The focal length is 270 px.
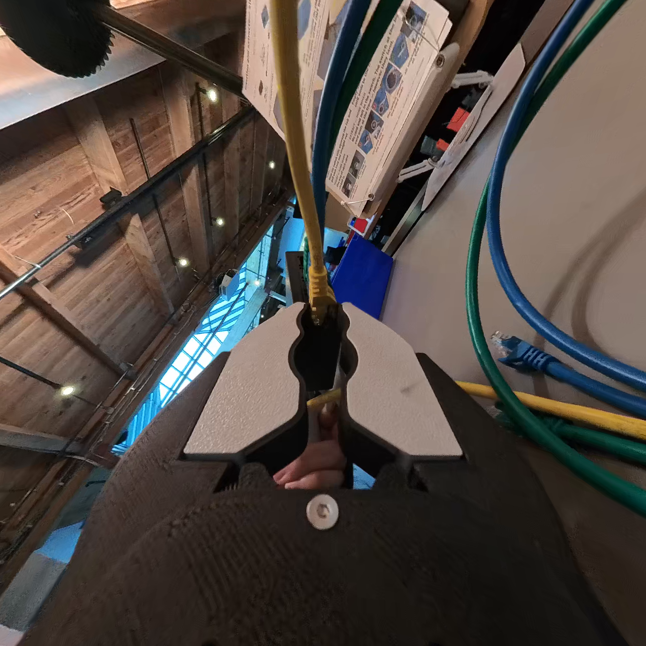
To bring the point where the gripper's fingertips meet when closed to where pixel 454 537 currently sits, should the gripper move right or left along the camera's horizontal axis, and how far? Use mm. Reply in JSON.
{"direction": "right", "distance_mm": 23}

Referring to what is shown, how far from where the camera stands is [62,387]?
340.8 centimetres

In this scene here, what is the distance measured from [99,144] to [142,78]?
100.4 centimetres

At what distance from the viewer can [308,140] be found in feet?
1.770

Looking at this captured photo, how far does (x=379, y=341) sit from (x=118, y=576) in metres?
0.085

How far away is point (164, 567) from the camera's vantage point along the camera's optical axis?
0.043 m

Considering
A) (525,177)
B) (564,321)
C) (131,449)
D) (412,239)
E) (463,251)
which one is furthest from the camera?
(412,239)

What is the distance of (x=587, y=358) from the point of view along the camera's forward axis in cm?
10.3

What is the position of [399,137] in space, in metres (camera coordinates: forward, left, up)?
(0.392, -0.111, 0.268)

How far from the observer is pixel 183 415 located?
72mm

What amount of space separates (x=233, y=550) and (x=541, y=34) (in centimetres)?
58.4

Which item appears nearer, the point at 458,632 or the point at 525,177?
the point at 458,632

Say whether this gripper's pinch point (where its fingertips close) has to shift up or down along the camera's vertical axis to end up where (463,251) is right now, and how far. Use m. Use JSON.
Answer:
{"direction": "up", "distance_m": 0.066}

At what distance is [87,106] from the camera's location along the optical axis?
88.94 inches

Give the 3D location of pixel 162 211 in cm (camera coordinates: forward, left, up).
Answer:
(406.6, 241.0, 166.8)

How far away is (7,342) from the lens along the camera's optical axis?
2744mm

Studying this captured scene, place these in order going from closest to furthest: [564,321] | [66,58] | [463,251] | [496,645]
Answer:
[496,645]
[564,321]
[463,251]
[66,58]

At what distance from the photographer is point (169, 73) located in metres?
2.987

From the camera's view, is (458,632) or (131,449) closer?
(458,632)

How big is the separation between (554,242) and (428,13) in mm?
342

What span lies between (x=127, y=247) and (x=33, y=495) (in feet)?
12.197

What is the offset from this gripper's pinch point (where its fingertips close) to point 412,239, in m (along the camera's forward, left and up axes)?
(0.372, -0.171, 0.151)

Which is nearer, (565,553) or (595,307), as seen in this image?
(565,553)

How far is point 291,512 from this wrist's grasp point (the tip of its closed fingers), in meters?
0.104

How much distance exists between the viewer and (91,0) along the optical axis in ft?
2.621

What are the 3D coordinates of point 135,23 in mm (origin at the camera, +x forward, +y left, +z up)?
(797, 552, 880)

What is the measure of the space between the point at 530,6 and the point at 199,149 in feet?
11.792
